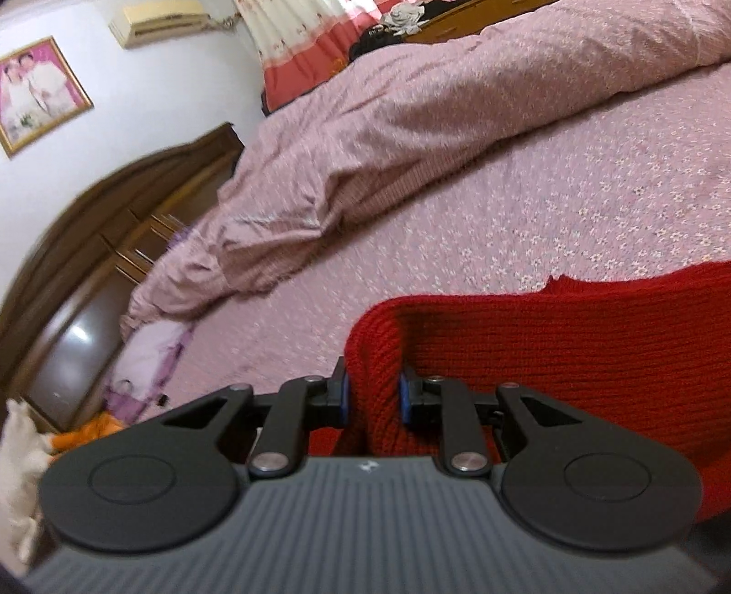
How far is it from the surface at [268, 111] over to the dark wooden headboard near [92, 238]? No need to be exact.

1650 mm.

Depth check: which is nearer the camera, the surface at [147, 356] or the dark wooden headboard near [92, 238]?

The surface at [147, 356].

camera to the surface at [529, 230] distance pls
No need to be exact.

334 mm.

The surface at [268, 111] is how far from the camera? No need to be exact.

2237 mm.

Of the two, the surface at [441, 194] and the surface at [316, 247], which is closest to the camera?

The surface at [441, 194].

Checking: how far is the surface at [147, 356] from the surface at [441, 194]? No need to be exact.

823 mm.

